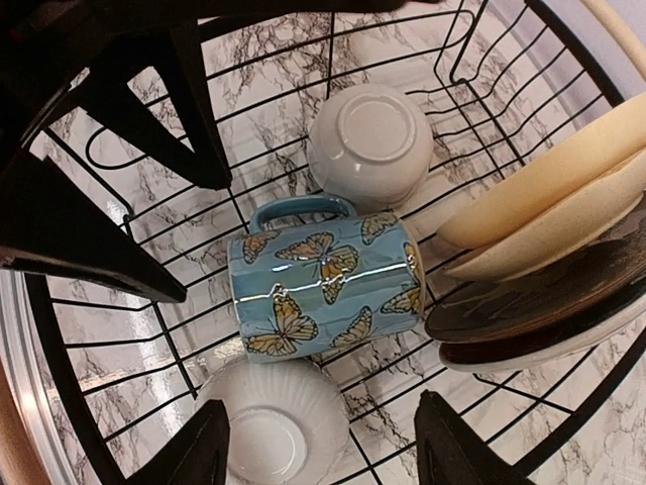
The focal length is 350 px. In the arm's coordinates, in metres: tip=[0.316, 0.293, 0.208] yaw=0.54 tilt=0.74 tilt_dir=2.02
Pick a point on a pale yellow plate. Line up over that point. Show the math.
Pale yellow plate: pixel (598, 206)
Where the gripper would land: (303, 370)
Gap right in the image ≈ 0.138 m
Gap up in the image ≈ 0.074 m
Image right, in the arm's axes = (cos(yaw), sin(yaw)) = (cos(0.54), sin(0.54)) = (0.858, 0.514)
Image up, in the arm's axes = (-sin(yaw), cos(yaw)) = (-0.514, 0.858)
Move = gap right × image right + gap up × image up = 0.138 × (0.858, 0.514) + 0.074 × (-0.514, 0.858) = (0.080, 0.134) m
Target = tip + move = (0.316, 0.293) + (0.080, 0.134) = (0.396, 0.427) m
Distance to move = √(0.080² + 0.134²) = 0.156 m
Already lined up (within 0.02 m)? 0.156 ≥ 0.02, so no
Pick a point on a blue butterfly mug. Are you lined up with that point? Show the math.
Blue butterfly mug: pixel (319, 287)
Where the gripper would land: (303, 370)
Gap right in the image ≈ 0.006 m
Gap up in the image ≈ 0.050 m
Image right, in the arm's axes = (cos(yaw), sin(yaw)) = (cos(0.54), sin(0.54)) = (0.858, 0.514)
Image up, in the arm's axes = (-sin(yaw), cos(yaw)) = (-0.514, 0.858)
Move = gap right × image right + gap up × image up = 0.006 × (0.858, 0.514) + 0.050 × (-0.514, 0.858) = (-0.021, 0.046) m
Target = tip + move = (0.316, 0.293) + (-0.021, 0.046) = (0.295, 0.339) m
Distance to move = √((-0.021)² + 0.046²) = 0.051 m
Lined up (within 0.02 m)? 0.051 ≥ 0.02, so no
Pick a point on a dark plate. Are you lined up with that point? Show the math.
Dark plate: pixel (482, 312)
Where the gripper would land: (303, 370)
Gap right in the image ≈ 0.103 m
Gap up in the image ≈ 0.032 m
Image right, in the arm's axes = (cos(yaw), sin(yaw)) = (cos(0.54), sin(0.54)) = (0.858, 0.514)
Image up, in the arm's axes = (-sin(yaw), cos(yaw)) = (-0.514, 0.858)
Move = gap right × image right + gap up × image up = 0.103 × (0.858, 0.514) + 0.032 × (-0.514, 0.858) = (0.072, 0.080) m
Target = tip + move = (0.316, 0.293) + (0.072, 0.080) = (0.388, 0.373) m
Distance to move = √(0.072² + 0.080²) = 0.108 m
Lined up (within 0.02 m)? 0.108 ≥ 0.02, so no
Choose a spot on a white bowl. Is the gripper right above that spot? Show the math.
White bowl: pixel (370, 135)
Where the gripper would land: (303, 370)
Gap right in the image ≈ 0.048 m
Gap up in the image ≈ 0.166 m
Image right, in the arm's axes = (cos(yaw), sin(yaw)) = (cos(0.54), sin(0.54)) = (0.858, 0.514)
Image up, in the arm's axes = (-sin(yaw), cos(yaw)) = (-0.514, 0.858)
Move = gap right × image right + gap up × image up = 0.048 × (0.858, 0.514) + 0.166 × (-0.514, 0.858) = (-0.044, 0.167) m
Target = tip + move = (0.316, 0.293) + (-0.044, 0.167) = (0.272, 0.460) m
Distance to move = √((-0.044)² + 0.167²) = 0.173 m
Lined up (within 0.02 m)? 0.173 ≥ 0.02, so no
